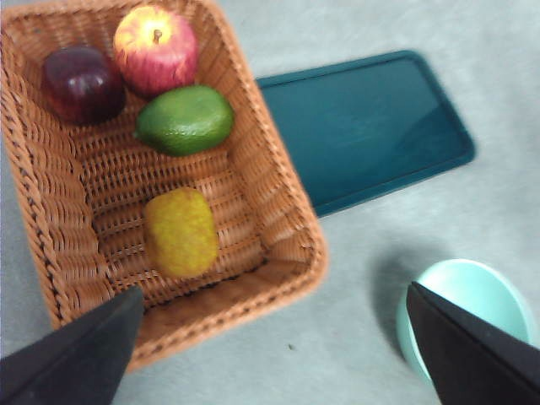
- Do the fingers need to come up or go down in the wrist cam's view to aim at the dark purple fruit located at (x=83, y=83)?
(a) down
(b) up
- (b) up
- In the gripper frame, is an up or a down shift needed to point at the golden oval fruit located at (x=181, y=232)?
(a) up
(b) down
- (b) down
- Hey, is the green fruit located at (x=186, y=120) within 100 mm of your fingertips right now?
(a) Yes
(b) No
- (b) No
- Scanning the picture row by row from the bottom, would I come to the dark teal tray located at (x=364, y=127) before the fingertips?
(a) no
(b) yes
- (a) no
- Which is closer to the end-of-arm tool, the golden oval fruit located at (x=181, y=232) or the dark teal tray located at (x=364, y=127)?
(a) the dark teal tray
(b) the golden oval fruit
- (b) the golden oval fruit
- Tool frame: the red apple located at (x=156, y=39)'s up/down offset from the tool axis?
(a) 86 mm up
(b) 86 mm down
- (a) 86 mm up
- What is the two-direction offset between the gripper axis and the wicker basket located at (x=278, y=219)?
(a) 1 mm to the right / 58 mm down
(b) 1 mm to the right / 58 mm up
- (a) 1 mm to the right / 58 mm down
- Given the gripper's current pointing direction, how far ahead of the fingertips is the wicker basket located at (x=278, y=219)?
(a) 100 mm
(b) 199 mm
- (b) 199 mm
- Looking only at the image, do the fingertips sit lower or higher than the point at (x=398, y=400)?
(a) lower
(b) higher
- (b) higher
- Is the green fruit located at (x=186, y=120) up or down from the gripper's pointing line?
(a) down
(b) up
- (b) up
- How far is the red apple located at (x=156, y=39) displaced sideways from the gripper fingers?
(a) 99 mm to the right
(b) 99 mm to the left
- (b) 99 mm to the left
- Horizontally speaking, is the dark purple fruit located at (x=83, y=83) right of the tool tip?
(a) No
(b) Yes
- (a) No
